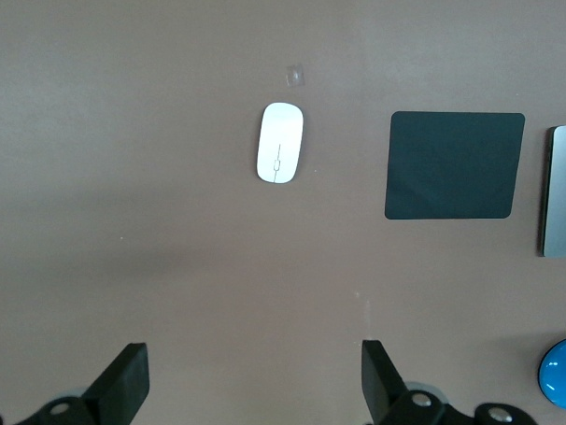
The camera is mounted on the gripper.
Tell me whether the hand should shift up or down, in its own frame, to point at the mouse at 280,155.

Up

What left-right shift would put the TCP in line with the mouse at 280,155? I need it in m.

Right by 0.011 m

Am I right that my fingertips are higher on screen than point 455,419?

Yes

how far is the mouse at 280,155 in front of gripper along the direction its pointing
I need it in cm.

36.1 cm

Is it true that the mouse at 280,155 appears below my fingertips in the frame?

No

